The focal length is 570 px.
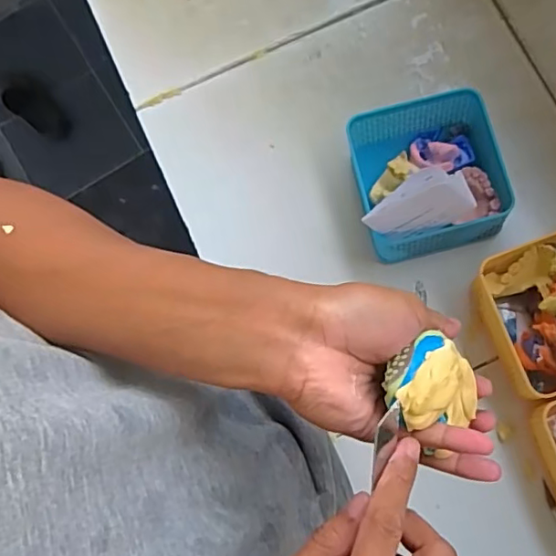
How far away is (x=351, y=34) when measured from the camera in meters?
0.626

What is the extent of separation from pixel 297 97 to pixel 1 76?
140.1cm

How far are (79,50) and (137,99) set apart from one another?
1.165m

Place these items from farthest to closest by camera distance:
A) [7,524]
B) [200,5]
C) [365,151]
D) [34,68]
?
1. [34,68]
2. [200,5]
3. [365,151]
4. [7,524]

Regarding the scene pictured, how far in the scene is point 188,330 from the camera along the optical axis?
0.280m

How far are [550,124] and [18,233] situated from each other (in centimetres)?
48.7

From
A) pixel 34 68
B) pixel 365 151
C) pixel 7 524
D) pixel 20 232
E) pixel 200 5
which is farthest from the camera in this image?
pixel 34 68

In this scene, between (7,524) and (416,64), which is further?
(416,64)

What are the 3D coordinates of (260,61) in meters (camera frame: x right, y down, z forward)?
(-0.013, -0.230, 0.637)

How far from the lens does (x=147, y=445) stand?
0.941 ft

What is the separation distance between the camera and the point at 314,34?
631mm

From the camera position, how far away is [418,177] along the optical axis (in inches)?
17.89

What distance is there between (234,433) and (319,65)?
0.417 meters

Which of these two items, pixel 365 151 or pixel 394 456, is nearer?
pixel 394 456

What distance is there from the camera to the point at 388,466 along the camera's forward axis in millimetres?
263

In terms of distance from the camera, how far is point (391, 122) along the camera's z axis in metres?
0.536

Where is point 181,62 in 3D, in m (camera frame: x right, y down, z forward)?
(-0.096, -0.228, 0.650)

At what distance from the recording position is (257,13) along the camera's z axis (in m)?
0.646

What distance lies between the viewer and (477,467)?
305 millimetres

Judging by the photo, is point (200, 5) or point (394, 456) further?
point (200, 5)

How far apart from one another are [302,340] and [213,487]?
123mm

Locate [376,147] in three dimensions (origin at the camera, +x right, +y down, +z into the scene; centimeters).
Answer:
(9.9, -12.6, 55.1)

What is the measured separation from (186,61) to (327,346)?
47.5 centimetres
